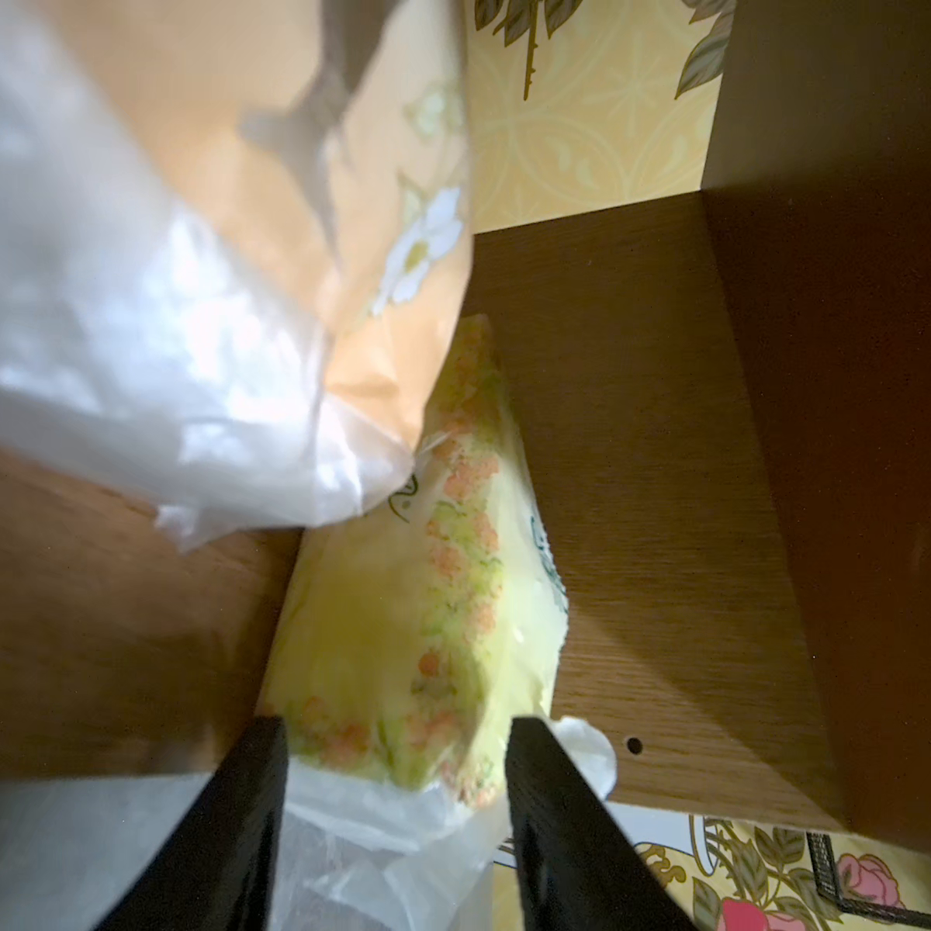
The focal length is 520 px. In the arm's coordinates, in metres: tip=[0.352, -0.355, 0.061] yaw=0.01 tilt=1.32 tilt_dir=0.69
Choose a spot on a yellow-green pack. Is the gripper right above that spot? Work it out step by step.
Yellow-green pack: at (406, 645)
Spot straight below the gripper: (389, 745)
Gap right in the image ≈ 0.004 m
Gap up in the image ≈ 0.016 m
Image right, in the arm's axes = (cos(yaw), sin(yaw)) = (cos(0.01), sin(0.01)) = (1.000, 0.010)
Image up, in the arm's axes = (-sin(yaw), cos(yaw)) = (-0.010, 1.000)
Move = gap right × image right + gap up × image up = 0.004 × (1.000, 0.010) + 0.016 × (-0.010, 1.000) = (0.004, 0.016) m
Target = tip + move = (0.352, -0.355) + (0.004, 0.016) = (0.356, -0.339) m
Length of the move = √(0.004² + 0.016²) = 0.016 m
Lined up (within 0.02 m)? 0.016 < 0.02, so yes
